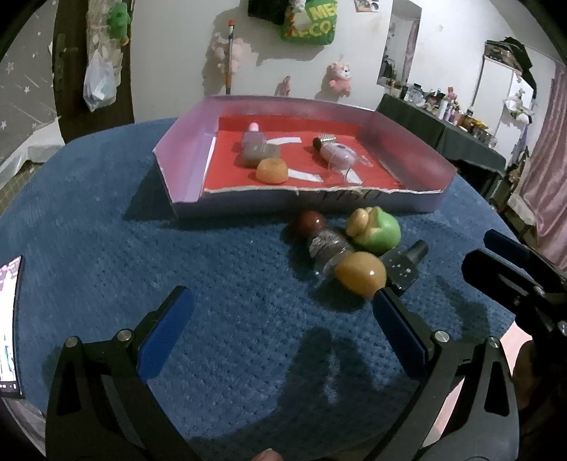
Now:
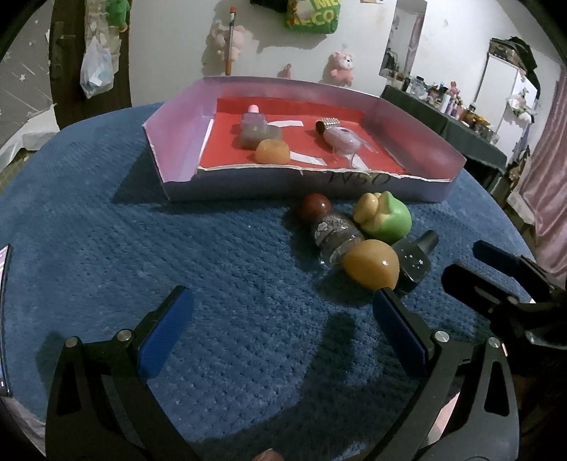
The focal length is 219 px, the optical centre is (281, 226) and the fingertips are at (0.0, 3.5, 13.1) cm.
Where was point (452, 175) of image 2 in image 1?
[443, 185]
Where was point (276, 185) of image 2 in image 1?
[275, 203]
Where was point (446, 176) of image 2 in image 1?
[437, 187]
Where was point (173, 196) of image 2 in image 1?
[180, 214]
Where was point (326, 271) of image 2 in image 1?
[320, 281]
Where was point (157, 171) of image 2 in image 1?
[167, 192]
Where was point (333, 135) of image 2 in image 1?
[329, 152]
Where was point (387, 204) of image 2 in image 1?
[376, 218]
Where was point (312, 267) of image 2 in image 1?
[307, 277]
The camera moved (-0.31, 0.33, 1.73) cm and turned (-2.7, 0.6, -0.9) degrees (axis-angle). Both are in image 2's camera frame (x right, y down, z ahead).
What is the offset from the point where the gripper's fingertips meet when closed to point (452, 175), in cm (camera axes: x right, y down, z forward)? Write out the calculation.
In image 1: (443, 185)
Lens distortion: too large to triangulate
Depth ≈ 20.4 cm
Right of the camera ≈ 21.0 cm
Down from the camera ≈ -6.4 cm
Offset = (right, down, depth) - fingertips = (21.0, -6.4, 20.4) - (0.0, 3.5, 13.1) = (21.0, -9.9, 7.3) cm
Is that point where the fingertips would close? no
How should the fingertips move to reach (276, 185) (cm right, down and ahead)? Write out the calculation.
In image 1: (275, 203)
Lens distortion: small
Without the rotation = (275, 203) rotated by (2.7, -0.6, 0.9) degrees = (273, 192)
Disparity in y = 192 - 185 = 7 px, too small to triangulate
Depth ≈ 15.9 cm
Right of the camera = (x - centre x) * depth / focal length = (276 - 281) * 15.9 / 219 = -0.4 cm
Down from the camera = (y - centre y) * depth / focal length = (185 - 226) * 15.9 / 219 = -3.0 cm
Offset = (right, down, depth) - fingertips = (-0.4, -3.0, 15.9) - (0.0, 3.5, 13.1) = (-0.4, -6.5, 2.8) cm
Is that point where the fingertips would close? no
